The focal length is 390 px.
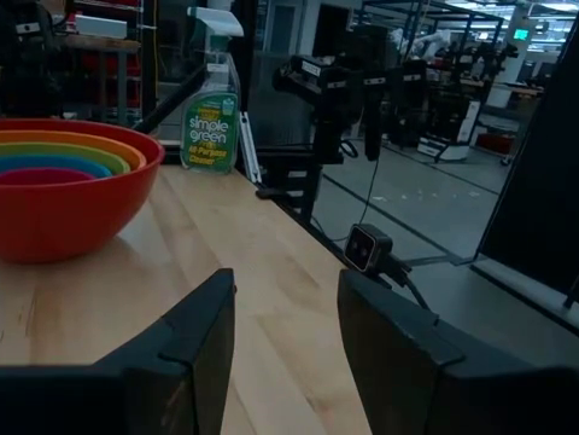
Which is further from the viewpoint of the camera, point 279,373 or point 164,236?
point 164,236

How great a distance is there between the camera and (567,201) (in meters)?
1.73

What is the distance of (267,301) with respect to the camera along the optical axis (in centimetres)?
39.1

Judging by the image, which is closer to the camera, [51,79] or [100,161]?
[100,161]

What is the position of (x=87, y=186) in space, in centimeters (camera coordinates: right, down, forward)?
(-17.3, -2.6, 32.2)

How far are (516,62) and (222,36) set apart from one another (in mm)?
4114

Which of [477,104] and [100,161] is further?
[477,104]

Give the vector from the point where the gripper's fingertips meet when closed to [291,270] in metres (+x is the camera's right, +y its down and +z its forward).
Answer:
(-0.001, 0.041, 0.344)

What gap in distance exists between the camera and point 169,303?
0.36 metres

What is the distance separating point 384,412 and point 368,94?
0.80m

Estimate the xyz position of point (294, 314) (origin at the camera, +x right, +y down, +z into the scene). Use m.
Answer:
(0.004, 0.094, 0.378)

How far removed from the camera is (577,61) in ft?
5.44

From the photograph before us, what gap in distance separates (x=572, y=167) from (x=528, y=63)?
2.96m

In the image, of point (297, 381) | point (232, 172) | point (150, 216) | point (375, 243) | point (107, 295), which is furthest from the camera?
point (232, 172)

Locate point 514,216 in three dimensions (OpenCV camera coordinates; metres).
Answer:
(1.054, -0.002, 1.911)

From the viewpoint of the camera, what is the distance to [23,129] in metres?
0.46

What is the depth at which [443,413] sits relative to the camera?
61 millimetres

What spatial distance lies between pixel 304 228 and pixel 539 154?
166.3cm

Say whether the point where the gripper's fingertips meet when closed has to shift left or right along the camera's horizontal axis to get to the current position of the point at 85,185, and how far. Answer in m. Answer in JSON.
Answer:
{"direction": "left", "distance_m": 0.176}

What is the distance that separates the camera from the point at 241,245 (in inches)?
19.24

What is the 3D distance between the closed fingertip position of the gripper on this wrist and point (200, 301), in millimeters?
36

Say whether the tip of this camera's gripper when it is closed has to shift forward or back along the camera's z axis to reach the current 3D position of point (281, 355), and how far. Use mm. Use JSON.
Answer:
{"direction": "forward", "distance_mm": 215}

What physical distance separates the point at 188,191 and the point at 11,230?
334 mm

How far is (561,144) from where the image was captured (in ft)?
5.66

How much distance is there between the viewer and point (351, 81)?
803 millimetres

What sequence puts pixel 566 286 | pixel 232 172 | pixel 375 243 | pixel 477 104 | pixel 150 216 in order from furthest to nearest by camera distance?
pixel 477 104, pixel 566 286, pixel 232 172, pixel 150 216, pixel 375 243

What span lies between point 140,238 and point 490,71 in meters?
3.99
